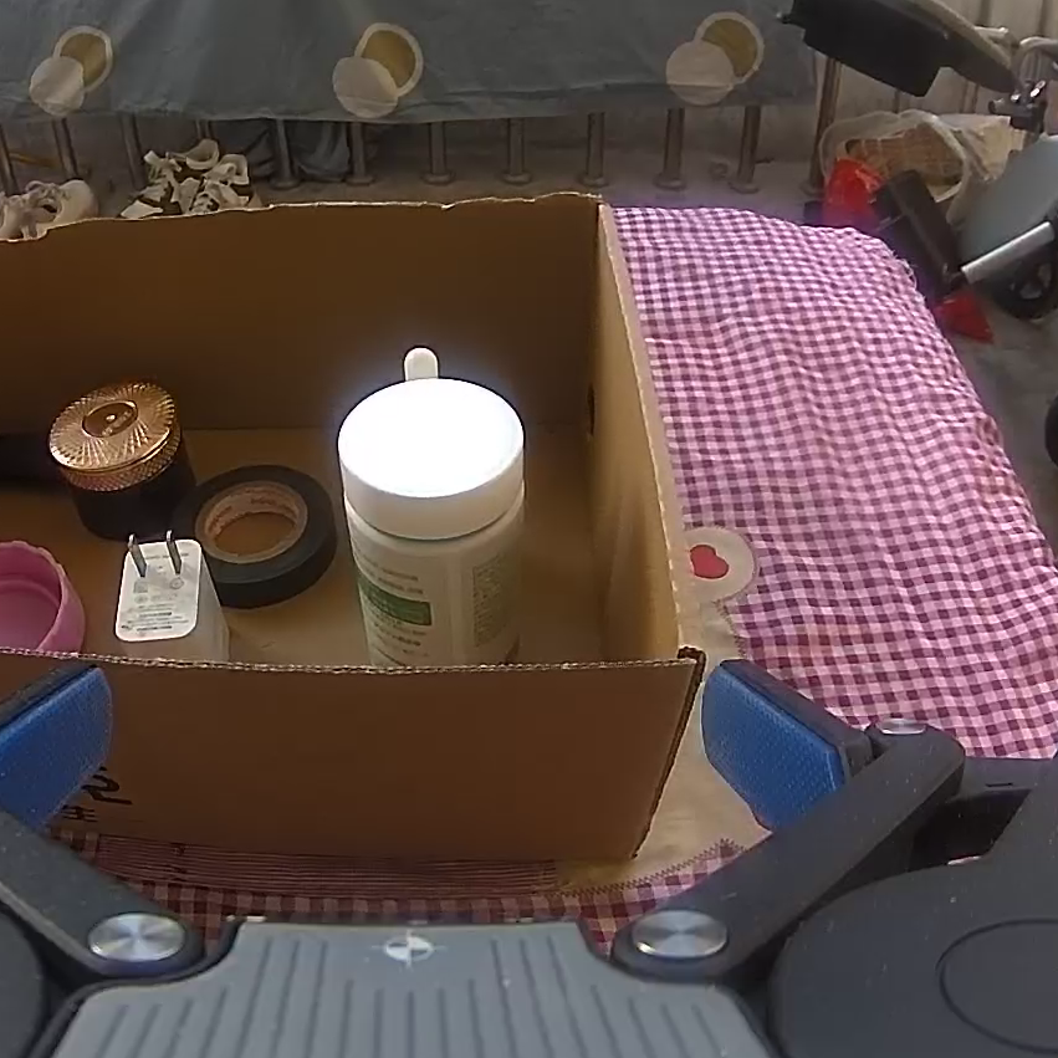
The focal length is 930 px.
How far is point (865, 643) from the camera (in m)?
0.313
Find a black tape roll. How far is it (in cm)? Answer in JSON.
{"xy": [289, 567], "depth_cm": 34.2}
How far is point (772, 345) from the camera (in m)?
0.446
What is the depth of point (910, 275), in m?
0.492
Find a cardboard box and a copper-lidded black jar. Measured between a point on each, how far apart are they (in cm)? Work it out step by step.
Cardboard box: pixel (281, 315), depth ≈ 38.4 cm
Copper-lidded black jar: pixel (116, 444), depth ≈ 35.6 cm
Difference across the image ≈ 8.3 cm
Depth difference = 38.4 - 35.6 = 2.8 cm
Distance = sqrt(difference across the image^2 + depth difference^2) = sqrt(8.3^2 + 2.8^2) = 8.8 cm
